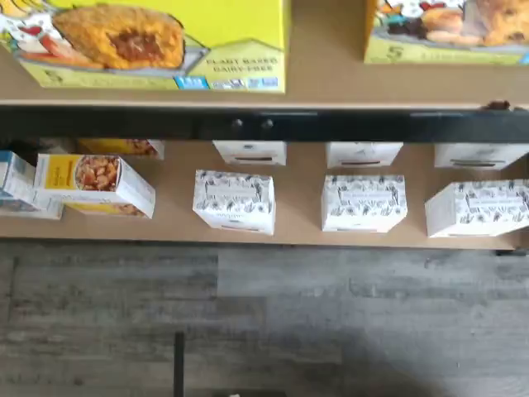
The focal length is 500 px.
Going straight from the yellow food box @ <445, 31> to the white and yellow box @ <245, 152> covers 66.2 cm.
